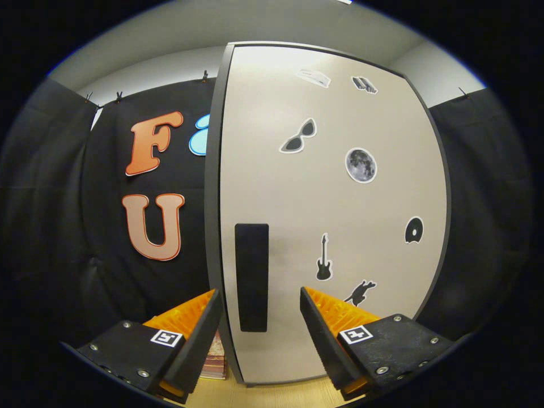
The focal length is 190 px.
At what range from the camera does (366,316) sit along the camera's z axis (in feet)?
0.267

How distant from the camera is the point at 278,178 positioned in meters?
0.190

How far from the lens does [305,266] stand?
0.193 meters

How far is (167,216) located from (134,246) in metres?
0.273

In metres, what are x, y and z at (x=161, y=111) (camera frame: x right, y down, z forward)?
(-0.600, -0.594, 0.751)

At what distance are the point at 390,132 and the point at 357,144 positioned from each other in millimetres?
79

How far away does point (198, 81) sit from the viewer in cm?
77.7

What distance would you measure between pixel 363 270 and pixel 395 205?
0.110m

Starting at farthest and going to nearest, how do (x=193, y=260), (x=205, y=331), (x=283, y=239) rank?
(x=193, y=260), (x=283, y=239), (x=205, y=331)

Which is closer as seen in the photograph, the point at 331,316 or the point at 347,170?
the point at 331,316

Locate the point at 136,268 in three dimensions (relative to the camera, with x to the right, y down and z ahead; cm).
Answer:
(-68.2, 37.3, 67.5)

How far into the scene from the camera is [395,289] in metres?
0.214

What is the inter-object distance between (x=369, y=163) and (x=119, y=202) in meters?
1.012

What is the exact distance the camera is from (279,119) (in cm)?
19.2

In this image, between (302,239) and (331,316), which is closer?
(331,316)

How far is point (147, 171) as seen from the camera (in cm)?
72.5

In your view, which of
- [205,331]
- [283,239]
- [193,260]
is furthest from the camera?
[193,260]

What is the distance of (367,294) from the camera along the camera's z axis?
0.207 meters

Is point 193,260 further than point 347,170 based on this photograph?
Yes

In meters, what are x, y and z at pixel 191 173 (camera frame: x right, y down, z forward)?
(-0.363, -0.162, 0.754)

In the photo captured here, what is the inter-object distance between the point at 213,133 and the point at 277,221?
126 mm

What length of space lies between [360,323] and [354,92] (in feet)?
1.040

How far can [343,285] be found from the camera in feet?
0.659
